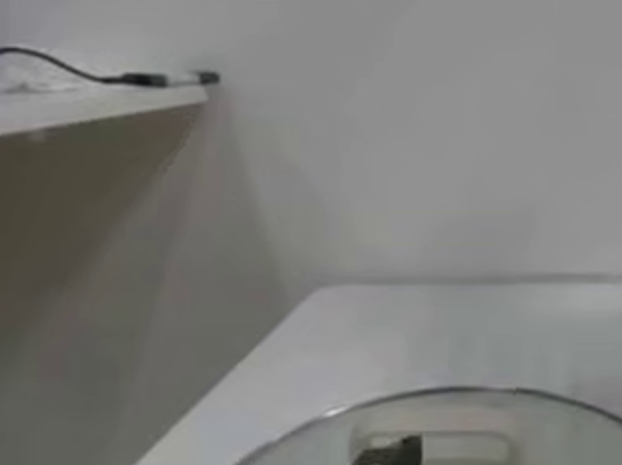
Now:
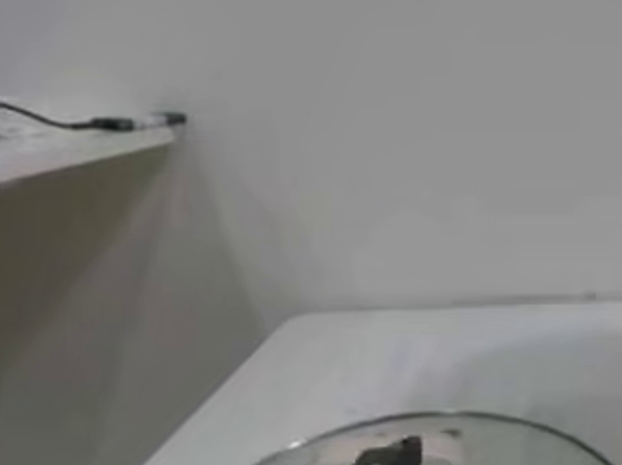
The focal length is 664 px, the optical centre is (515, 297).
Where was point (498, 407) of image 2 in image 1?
[538, 383]
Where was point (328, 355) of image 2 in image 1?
[359, 325]
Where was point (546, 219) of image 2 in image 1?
[587, 192]
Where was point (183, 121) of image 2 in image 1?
[216, 80]
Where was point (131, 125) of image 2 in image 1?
[164, 81]
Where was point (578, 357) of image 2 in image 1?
[620, 335]
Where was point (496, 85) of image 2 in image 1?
[541, 49]
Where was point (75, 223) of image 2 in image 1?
[103, 183]
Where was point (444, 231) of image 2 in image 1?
[480, 202]
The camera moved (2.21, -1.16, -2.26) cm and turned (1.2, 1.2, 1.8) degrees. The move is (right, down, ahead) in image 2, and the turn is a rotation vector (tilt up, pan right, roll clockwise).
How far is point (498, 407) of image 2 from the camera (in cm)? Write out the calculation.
Match in image 1: (538, 383)
Lens distortion: small
Corrected for the turn = (538, 383) rotated by (-1.2, -1.2, -1.8) degrees = (527, 397)
Parallax in x = 527 - 498 = 29 px
Pixels from centre = 527 - 515 = 12 px
Depth = (focal length * move right - pixels from centre * move ahead) / parallax = (664 * 2.21 - 12 * (-2.26)) / 29 = (1467.44 - (-27.12)) / 29 = 1494.56 / 29 = 51.5 cm
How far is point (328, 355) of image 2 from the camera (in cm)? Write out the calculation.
Match in image 1: (359, 325)
Lens distortion: small
Corrected for the turn = (359, 325) rotated by (-1.2, -1.2, -1.8) degrees = (345, 344)
Parallax in x = 345 - 328 = 17 px
Pixels from centre = 345 - 515 = -170 px
Depth = (focal length * move right - pixels from centre * move ahead) / parallax = (664 * 2.21 - (-170) * (-2.26)) / 17 = (1467.44 - 384.2) / 17 = 1083.24 / 17 = 63.7 cm
